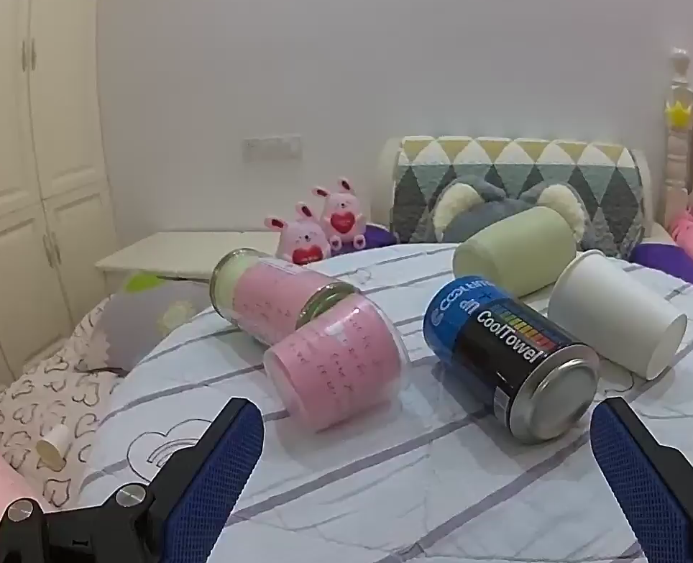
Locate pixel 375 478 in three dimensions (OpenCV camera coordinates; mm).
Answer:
(12, 101, 212)

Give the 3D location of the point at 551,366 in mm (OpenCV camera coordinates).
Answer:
(101, 43, 200)

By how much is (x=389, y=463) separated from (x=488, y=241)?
224 millimetres

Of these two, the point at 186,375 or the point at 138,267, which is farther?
the point at 138,267

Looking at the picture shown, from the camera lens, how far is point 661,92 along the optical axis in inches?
36.61

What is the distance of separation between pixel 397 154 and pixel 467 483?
1.078 metres

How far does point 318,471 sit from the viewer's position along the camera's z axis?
8.68 inches

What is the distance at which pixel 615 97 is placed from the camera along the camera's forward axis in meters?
0.993

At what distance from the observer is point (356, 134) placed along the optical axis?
1335 millimetres

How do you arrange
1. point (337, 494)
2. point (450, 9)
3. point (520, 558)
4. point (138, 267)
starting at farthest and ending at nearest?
point (138, 267) > point (450, 9) > point (337, 494) > point (520, 558)

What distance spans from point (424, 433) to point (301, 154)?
131.0 cm

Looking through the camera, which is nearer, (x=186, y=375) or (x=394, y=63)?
(x=186, y=375)

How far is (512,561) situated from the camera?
15.2cm

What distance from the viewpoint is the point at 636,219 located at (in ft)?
2.997

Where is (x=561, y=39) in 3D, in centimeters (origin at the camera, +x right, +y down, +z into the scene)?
(57.1, -68.2, 99.3)

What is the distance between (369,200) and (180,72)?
0.945m

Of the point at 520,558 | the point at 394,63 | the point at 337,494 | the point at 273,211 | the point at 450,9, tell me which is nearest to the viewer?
the point at 520,558

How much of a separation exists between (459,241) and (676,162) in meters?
0.705

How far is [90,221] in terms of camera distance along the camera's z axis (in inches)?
69.45

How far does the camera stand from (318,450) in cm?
23.5

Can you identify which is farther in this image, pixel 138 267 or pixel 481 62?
pixel 138 267

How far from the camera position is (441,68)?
115.9 centimetres

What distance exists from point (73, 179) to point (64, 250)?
0.305 meters
